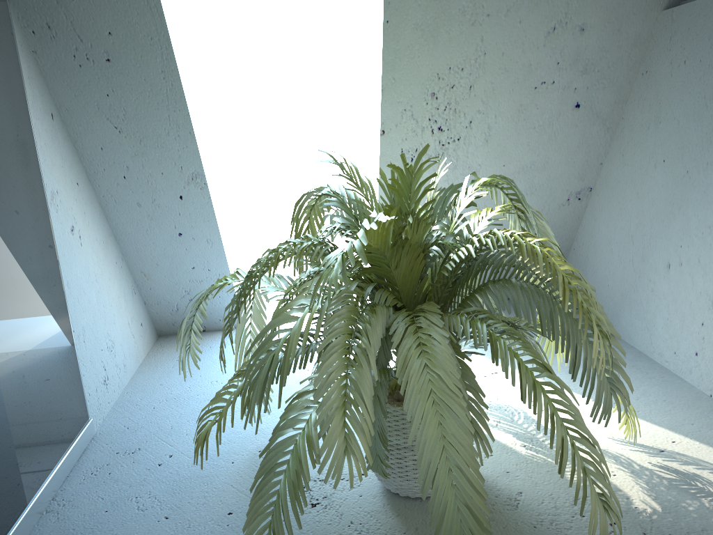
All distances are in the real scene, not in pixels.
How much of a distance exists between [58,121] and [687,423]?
7.21ft

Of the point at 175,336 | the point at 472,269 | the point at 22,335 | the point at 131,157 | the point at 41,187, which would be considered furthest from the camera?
the point at 175,336

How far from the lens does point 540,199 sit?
265 cm

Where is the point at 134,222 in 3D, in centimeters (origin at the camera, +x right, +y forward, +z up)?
(-89, 247, 18)

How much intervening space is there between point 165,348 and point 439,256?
5.76ft

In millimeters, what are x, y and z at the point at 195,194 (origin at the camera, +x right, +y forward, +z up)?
(-625, 2396, 282)

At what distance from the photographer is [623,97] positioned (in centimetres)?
229

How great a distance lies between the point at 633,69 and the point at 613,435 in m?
1.28

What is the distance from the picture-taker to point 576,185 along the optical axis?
8.59ft

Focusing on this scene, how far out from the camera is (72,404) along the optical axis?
1.93 m

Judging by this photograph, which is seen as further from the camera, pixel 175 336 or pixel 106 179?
pixel 175 336

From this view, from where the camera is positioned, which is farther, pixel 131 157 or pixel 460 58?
pixel 131 157

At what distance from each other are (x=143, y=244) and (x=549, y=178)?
171 centimetres

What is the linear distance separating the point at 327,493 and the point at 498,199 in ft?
4.89

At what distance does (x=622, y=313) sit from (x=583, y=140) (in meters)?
0.72

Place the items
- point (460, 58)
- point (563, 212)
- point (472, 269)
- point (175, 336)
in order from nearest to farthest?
point (472, 269), point (460, 58), point (563, 212), point (175, 336)

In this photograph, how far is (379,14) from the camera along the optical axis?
202 centimetres

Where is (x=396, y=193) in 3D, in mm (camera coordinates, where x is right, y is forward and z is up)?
(89, 1372, 165)

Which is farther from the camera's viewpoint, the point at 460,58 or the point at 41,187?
the point at 460,58

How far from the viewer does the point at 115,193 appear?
2341 millimetres

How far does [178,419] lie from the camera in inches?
84.2

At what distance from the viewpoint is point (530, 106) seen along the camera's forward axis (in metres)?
2.27

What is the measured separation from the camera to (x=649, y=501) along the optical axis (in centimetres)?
150
